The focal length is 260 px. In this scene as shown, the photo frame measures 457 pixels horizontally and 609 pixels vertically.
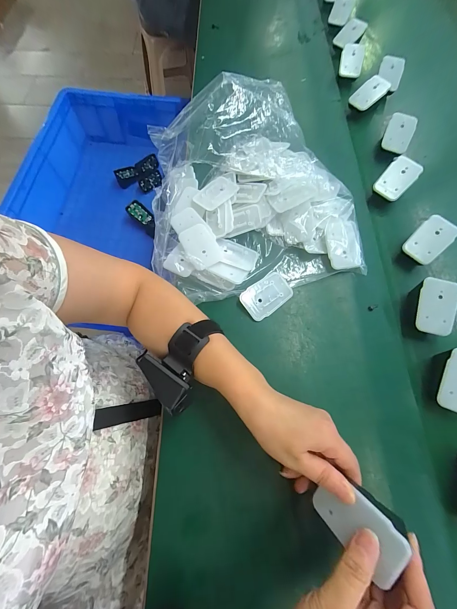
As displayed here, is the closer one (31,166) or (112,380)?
(112,380)

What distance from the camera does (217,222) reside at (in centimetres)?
37.4

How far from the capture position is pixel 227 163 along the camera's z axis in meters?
0.359

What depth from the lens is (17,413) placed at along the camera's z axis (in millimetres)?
167

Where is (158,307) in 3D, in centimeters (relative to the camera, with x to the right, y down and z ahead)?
(-7.8, 0.3, 28.2)

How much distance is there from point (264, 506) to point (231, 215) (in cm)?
36.3

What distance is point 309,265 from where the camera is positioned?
0.372 m

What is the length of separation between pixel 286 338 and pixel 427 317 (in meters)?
0.173

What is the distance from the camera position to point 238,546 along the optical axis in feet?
0.879

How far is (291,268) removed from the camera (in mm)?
369

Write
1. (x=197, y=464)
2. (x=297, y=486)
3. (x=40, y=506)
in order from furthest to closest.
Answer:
(x=197, y=464)
(x=297, y=486)
(x=40, y=506)

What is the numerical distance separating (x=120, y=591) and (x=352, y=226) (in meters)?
0.584

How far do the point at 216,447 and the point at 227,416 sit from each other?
3.5 cm

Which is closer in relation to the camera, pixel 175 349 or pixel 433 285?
pixel 175 349

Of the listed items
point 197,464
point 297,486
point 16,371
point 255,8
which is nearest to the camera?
point 16,371

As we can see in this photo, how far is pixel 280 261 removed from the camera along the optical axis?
37.0 centimetres

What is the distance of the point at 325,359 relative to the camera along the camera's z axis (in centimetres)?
32.5

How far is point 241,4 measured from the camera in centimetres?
61.6

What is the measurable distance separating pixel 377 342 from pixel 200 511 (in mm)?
280

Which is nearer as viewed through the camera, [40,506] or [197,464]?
[40,506]

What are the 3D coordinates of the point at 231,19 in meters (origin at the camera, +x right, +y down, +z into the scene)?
(0.007, -0.793, 0.694)

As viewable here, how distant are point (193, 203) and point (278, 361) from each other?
0.844 feet

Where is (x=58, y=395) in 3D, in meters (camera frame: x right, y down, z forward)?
(-0.128, 0.068, 0.190)
